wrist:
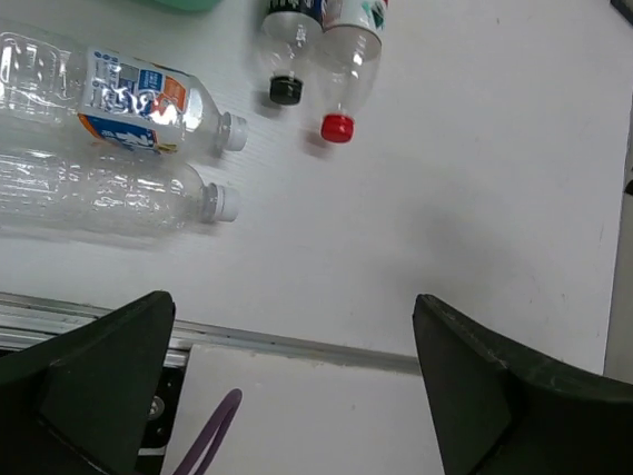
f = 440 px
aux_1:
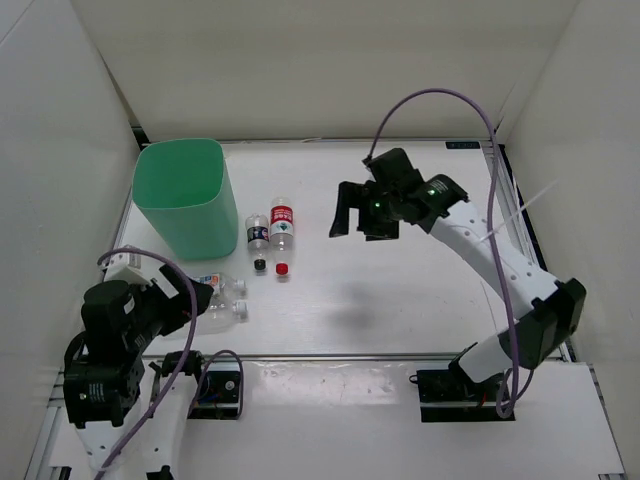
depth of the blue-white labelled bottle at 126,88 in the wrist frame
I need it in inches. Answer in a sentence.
That's 12.2 in.
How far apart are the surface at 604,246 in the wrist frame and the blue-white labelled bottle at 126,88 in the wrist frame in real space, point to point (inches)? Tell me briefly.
About 31.3 in.
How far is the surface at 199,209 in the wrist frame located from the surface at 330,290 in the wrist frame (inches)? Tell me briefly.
Roughly 7.0 in in a straight line.
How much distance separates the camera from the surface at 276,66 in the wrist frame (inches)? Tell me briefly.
16.4 in.
